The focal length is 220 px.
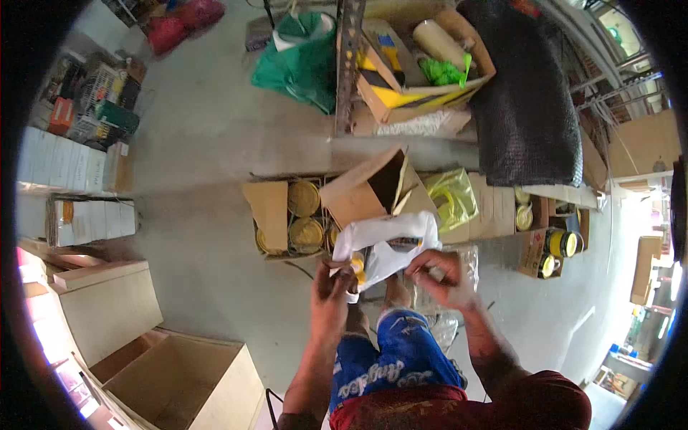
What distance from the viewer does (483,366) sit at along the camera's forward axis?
0.306m

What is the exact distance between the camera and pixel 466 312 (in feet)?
0.981

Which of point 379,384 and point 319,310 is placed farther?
point 379,384

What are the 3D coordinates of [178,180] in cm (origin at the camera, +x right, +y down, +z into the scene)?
(-101.2, -18.1, 96.9)

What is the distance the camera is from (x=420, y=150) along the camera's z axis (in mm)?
1014

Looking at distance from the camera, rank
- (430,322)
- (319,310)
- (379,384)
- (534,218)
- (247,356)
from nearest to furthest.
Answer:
(319,310), (379,384), (430,322), (247,356), (534,218)

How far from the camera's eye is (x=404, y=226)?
0.531 meters

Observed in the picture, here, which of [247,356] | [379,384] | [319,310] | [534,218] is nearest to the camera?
[319,310]

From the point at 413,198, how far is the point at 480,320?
1.750 feet

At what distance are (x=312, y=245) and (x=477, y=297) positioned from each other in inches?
30.65

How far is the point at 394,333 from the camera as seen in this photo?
0.571m

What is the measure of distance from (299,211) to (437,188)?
2.073 ft

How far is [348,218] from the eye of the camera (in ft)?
2.473

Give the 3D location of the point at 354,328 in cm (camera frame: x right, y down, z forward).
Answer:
(0.5, 43.4, 73.5)

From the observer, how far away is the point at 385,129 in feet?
2.932

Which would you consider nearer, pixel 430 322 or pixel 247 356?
pixel 430 322

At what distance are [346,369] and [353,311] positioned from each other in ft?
1.182

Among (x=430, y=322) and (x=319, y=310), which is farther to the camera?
(x=430, y=322)

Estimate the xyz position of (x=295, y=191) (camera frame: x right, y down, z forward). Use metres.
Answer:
(-0.263, -0.091, 0.976)

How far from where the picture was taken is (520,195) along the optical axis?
100.3cm

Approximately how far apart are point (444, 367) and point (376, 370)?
0.180m

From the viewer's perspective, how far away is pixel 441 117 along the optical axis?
810mm

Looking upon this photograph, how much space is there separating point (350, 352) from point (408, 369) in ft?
0.704
